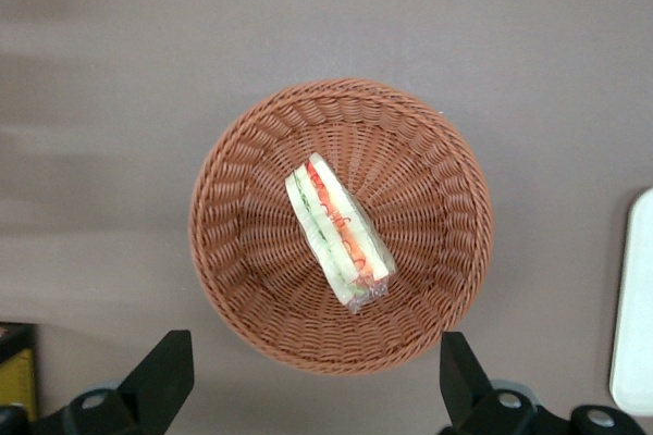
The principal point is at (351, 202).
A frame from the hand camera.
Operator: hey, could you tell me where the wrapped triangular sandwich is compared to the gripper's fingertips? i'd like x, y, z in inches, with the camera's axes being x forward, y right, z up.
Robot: (8.1, 0.0, 1.1)
